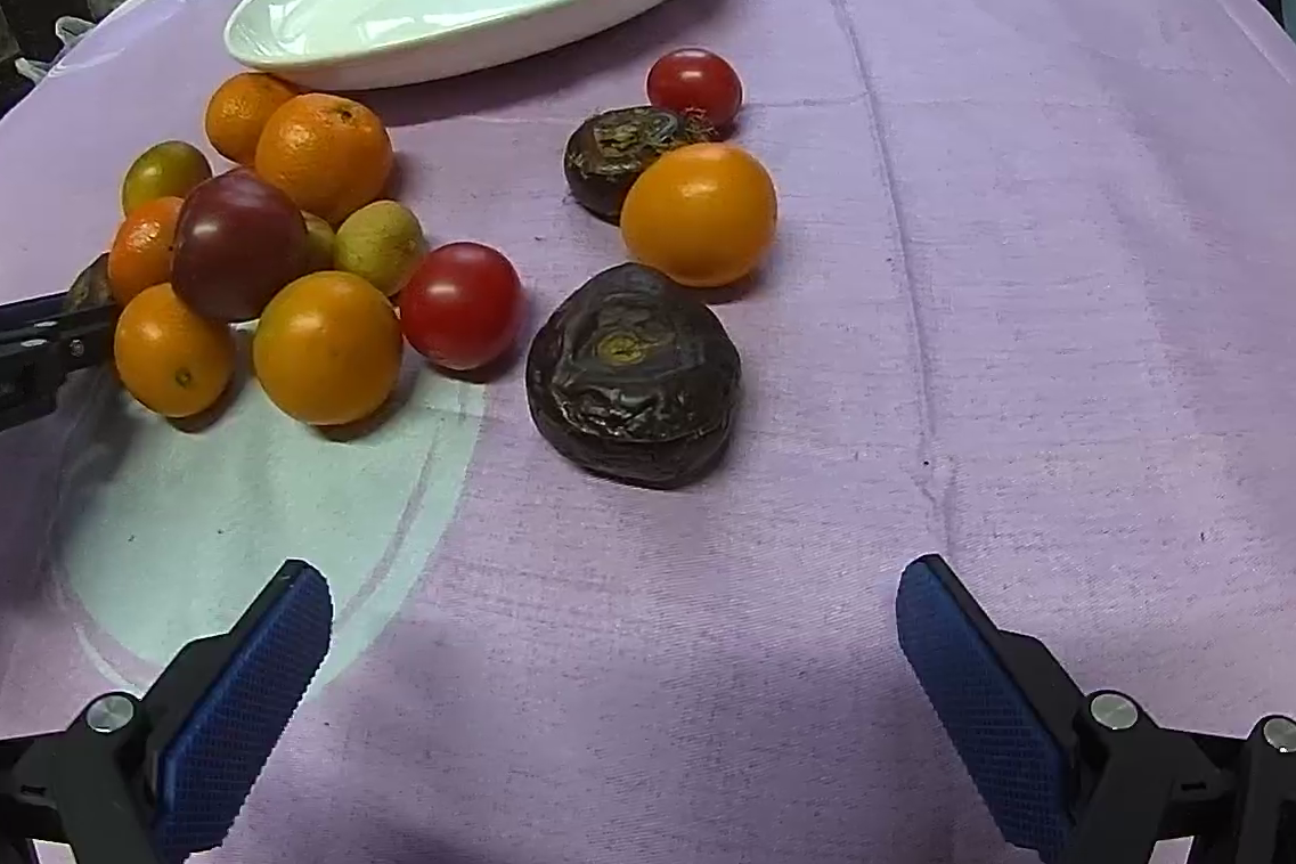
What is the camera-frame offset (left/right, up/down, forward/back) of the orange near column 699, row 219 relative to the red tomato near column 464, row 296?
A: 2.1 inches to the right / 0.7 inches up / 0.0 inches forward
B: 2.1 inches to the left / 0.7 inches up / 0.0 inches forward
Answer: A
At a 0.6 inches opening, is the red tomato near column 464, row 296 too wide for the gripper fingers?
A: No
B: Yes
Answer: B
